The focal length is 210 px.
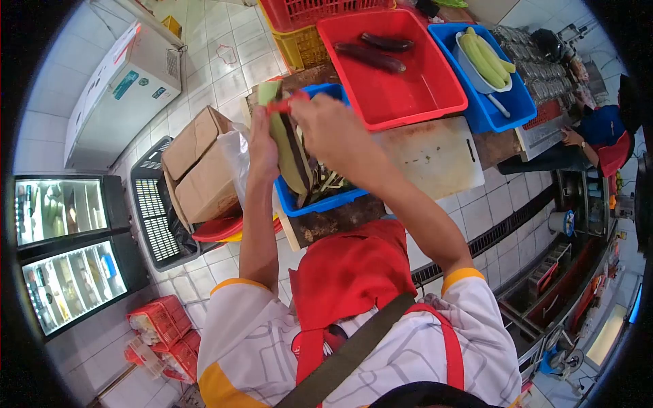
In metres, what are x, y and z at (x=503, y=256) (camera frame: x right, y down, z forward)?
(1.605, 0.489, 1.442)

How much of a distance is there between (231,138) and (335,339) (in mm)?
495

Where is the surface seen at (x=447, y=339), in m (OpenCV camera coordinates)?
(0.138, 0.162, 0.185)

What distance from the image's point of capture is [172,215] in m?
1.003

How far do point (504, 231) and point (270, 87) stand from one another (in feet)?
6.918

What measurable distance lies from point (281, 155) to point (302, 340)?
266 mm

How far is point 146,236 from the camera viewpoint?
0.859 meters

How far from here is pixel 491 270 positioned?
146.0cm

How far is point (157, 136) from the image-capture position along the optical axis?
60.84 inches

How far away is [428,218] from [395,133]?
36.1cm

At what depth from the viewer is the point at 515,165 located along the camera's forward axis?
1330 millimetres

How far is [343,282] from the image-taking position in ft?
0.948

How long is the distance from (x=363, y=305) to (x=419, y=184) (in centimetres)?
41.9

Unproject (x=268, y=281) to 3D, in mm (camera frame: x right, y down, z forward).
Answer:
(-126, 149, 375)

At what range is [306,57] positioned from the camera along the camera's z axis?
0.622 meters

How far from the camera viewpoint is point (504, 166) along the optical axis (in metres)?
1.371

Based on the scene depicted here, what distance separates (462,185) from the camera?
1.816 ft
